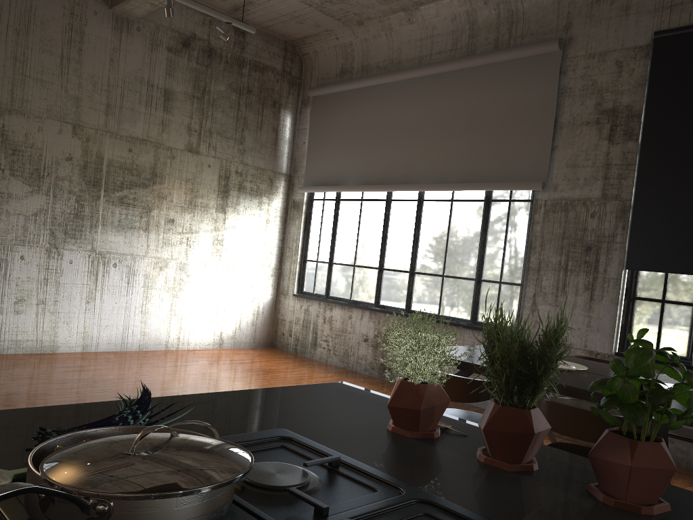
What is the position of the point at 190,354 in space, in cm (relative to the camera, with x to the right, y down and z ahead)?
(-235, 113, 902)

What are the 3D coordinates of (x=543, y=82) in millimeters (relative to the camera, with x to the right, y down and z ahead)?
(2348, -2337, 7140)

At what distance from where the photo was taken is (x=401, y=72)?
28.3ft

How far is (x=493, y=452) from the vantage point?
1201 millimetres

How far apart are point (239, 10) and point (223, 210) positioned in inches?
120

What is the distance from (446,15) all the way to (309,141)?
3094 mm

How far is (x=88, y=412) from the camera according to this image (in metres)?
1.24

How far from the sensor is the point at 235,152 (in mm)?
9672

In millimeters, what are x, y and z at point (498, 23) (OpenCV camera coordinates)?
(1948, -3281, 7691)

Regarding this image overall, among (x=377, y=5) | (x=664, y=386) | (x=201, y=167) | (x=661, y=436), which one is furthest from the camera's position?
(x=201, y=167)

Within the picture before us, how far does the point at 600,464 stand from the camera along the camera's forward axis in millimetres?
1075

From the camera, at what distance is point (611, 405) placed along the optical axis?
1.06m

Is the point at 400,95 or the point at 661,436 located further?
the point at 400,95

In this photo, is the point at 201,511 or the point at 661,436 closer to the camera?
the point at 201,511

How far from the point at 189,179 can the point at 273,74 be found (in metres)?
2.40

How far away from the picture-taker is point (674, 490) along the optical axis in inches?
45.7

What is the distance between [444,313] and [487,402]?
1342 mm

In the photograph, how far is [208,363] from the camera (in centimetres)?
849

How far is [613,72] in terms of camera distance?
661cm

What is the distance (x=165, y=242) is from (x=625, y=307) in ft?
20.7

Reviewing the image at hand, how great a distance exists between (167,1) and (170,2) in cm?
3

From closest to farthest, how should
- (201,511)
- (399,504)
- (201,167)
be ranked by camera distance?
(201,511), (399,504), (201,167)

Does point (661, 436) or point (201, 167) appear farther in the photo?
point (201, 167)
